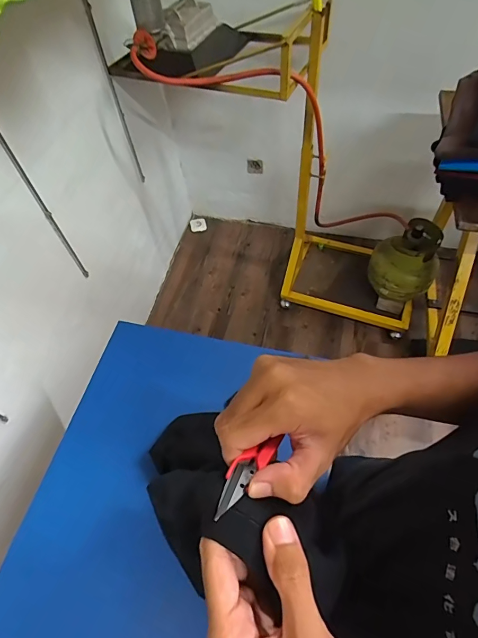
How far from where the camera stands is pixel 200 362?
2.606 feet

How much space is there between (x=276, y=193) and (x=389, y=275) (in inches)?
29.64

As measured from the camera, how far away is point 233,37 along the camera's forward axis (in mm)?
1316

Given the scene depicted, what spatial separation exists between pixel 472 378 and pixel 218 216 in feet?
6.402

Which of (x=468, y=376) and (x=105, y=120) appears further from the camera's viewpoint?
(x=105, y=120)

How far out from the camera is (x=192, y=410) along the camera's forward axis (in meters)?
0.751

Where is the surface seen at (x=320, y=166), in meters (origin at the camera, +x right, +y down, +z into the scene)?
(0.293, -0.544, 1.384)

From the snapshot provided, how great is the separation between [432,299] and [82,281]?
1.334m

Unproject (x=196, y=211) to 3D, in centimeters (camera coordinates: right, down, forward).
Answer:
(-23.5, -59.9, 215.4)

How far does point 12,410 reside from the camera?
1062 mm

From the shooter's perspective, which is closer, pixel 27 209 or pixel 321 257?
pixel 27 209

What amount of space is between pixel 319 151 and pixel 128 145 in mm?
699

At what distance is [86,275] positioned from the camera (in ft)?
4.282

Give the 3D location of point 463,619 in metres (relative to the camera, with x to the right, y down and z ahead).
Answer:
(0.143, 0.191, 0.246)

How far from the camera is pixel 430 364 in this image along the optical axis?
0.350m

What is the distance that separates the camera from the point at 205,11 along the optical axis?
1.240m

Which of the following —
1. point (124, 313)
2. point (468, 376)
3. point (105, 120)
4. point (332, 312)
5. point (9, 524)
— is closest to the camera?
point (468, 376)

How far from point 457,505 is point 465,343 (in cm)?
163.1

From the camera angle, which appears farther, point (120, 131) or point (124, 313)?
point (124, 313)

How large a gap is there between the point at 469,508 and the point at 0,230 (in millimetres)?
1042

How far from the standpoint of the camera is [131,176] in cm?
149.5

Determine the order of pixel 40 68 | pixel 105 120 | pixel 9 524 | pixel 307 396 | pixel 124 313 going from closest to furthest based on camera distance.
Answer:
pixel 307 396
pixel 40 68
pixel 9 524
pixel 105 120
pixel 124 313

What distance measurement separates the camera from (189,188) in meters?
2.033
